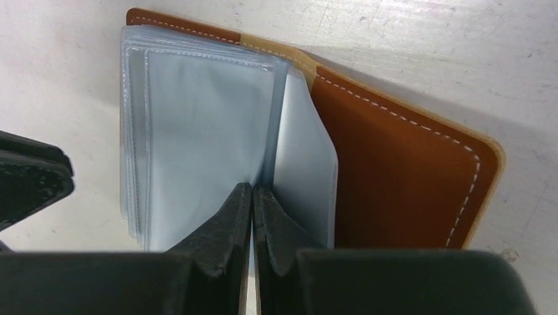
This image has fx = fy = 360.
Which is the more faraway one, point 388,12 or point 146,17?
point 146,17
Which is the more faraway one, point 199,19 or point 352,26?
point 199,19
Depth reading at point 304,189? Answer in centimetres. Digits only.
12.6
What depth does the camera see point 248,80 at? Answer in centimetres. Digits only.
13.0
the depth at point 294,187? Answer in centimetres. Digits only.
12.9
